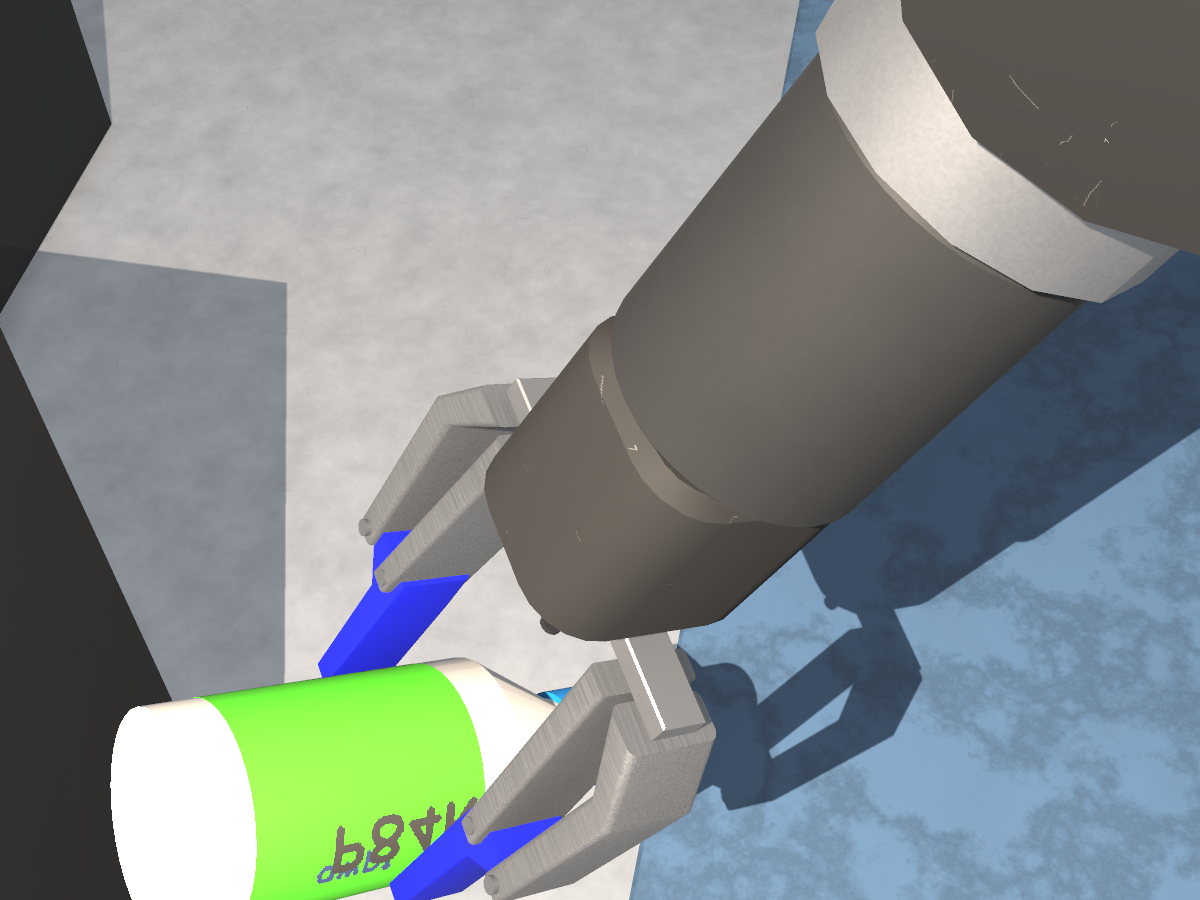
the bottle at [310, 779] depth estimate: 0.392 metres
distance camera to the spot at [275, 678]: 1.816 metres
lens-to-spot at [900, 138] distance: 0.231 metres
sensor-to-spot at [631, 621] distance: 0.323 metres
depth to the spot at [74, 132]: 2.316 metres
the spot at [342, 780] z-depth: 0.396 metres
